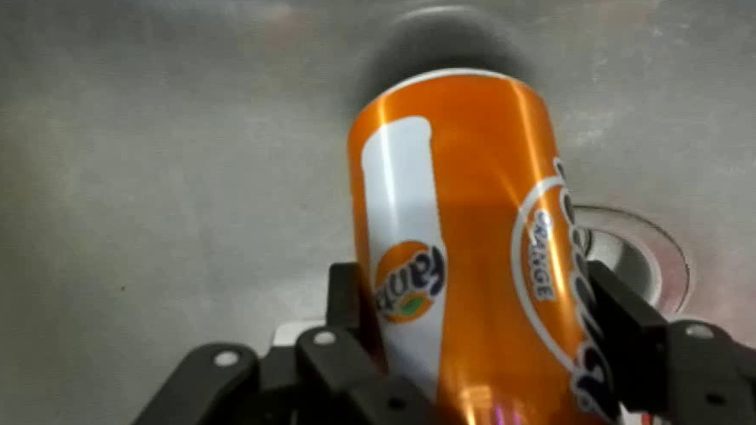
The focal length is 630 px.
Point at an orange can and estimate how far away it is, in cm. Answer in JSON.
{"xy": [475, 184], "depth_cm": 14.2}
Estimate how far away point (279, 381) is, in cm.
11.8
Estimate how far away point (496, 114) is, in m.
0.149
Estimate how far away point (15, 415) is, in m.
0.178
